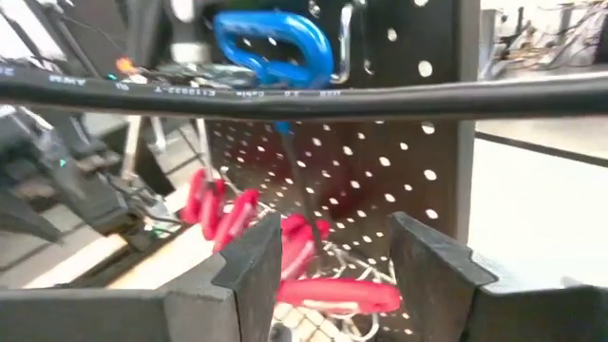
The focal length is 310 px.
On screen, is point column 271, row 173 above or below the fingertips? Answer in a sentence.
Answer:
Point column 271, row 173 appears above the fingertips in the image.
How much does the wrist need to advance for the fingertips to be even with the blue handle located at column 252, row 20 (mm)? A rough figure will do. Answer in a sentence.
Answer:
To be level with the blue handle located at column 252, row 20, the gripper must still advance 75 mm.
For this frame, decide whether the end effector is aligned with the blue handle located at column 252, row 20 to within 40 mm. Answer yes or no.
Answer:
No
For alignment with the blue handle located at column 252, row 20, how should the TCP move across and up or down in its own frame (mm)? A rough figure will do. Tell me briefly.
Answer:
Go 40 mm left and 73 mm up.
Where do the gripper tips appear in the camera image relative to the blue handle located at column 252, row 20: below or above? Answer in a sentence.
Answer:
The gripper tips appear below the blue handle located at column 252, row 20 in the camera image.
